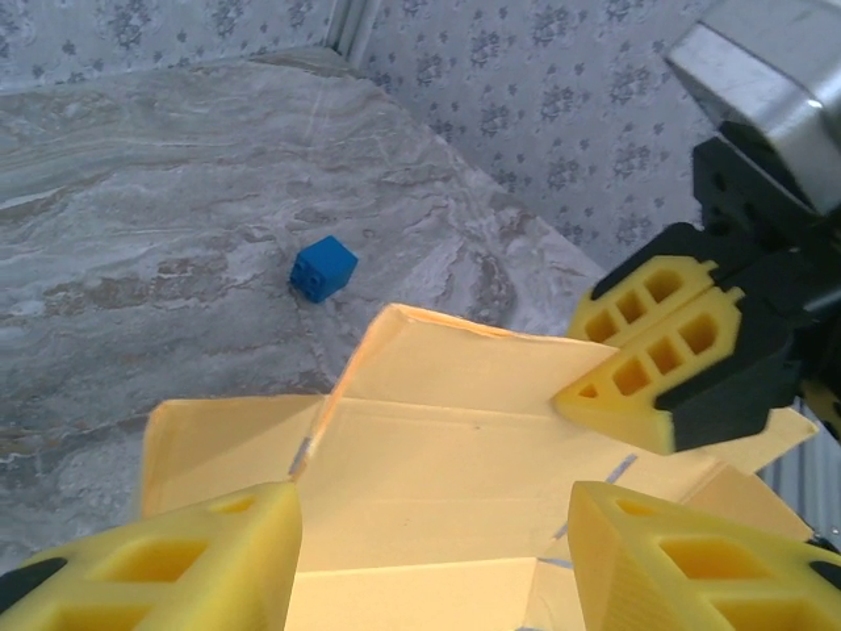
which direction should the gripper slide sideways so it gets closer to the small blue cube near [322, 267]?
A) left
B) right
A

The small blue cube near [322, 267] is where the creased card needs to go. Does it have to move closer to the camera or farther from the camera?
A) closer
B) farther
B

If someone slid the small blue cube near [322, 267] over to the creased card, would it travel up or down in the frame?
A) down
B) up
A

